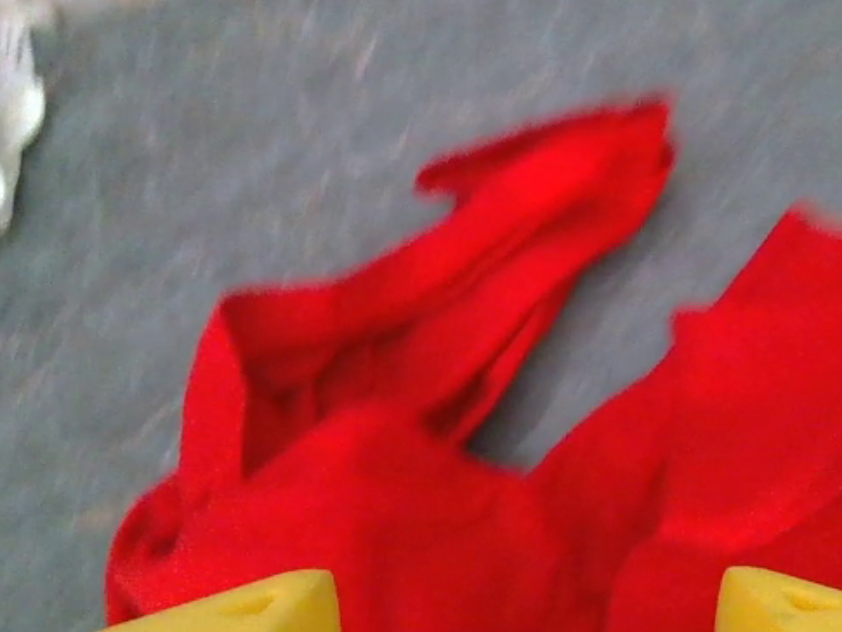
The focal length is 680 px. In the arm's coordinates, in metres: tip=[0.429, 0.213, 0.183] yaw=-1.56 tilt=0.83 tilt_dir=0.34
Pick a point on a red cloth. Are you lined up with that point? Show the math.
Red cloth: at (530, 612)
Spot straight below the gripper: (659, 583)
Error right in the image ~ -0.039 m
Error up in the image ~ -0.009 m
Image right, in the arm's axes = (cos(yaw), sin(yaw)) = (cos(-1.56), sin(-1.56)) = (0.011, -1.000)
Image up, in the arm's axes = (-sin(yaw), cos(yaw)) = (1.000, 0.011)
Move = error right * image right + error up * image up = -0.039 * (0.011, -1.000) + (-0.009) * (1.000, 0.011) = (-0.009, 0.039) m
Target = tip + move = (0.429, 0.213) + (-0.009, 0.039) = (0.420, 0.252) m
Distance to move = sqrt((-0.009)**2 + 0.039**2) = 0.040 m
Lined up (within 0.02 m)? 0.040 >= 0.02, so no
